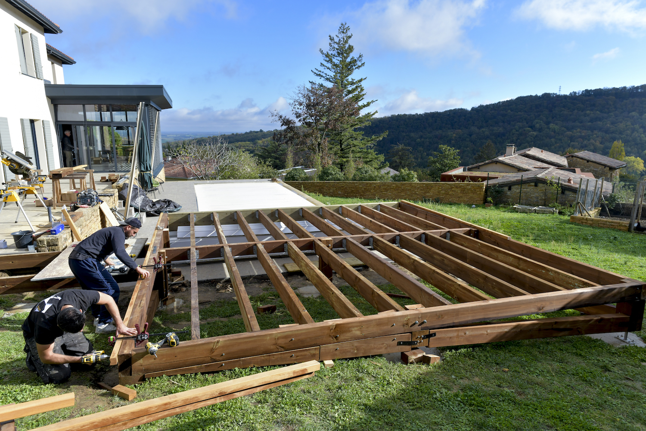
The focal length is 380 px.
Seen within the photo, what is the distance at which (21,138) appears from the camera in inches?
464

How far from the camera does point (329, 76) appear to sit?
33.1m

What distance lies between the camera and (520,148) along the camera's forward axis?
57156 millimetres

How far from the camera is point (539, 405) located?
9.95 feet

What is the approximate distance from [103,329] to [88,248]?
95cm

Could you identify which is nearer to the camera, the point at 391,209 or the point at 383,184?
the point at 391,209

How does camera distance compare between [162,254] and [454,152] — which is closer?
[162,254]

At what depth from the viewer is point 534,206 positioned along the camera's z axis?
18859mm

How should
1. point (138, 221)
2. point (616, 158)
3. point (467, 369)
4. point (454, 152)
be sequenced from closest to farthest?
point (467, 369)
point (138, 221)
point (454, 152)
point (616, 158)

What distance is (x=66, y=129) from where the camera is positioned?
595 inches

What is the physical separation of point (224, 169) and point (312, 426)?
27431mm

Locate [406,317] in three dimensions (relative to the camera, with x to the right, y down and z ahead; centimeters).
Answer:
(81, 99, 363)

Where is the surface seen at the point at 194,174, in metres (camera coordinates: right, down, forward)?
(-10.56, -3.37, 30.72)

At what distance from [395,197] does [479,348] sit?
15838 mm

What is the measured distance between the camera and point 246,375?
3334 mm

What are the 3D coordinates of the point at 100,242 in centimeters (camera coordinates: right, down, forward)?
(-260, 31, 439)

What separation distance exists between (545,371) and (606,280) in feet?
6.20

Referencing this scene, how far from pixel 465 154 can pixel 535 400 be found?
61.8 metres

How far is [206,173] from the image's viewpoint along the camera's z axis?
27.9 metres

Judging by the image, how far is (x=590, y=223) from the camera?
12352mm

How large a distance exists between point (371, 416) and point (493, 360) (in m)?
1.61

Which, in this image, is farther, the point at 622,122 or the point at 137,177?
the point at 622,122

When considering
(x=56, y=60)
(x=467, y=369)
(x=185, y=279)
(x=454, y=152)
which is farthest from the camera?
(x=454, y=152)
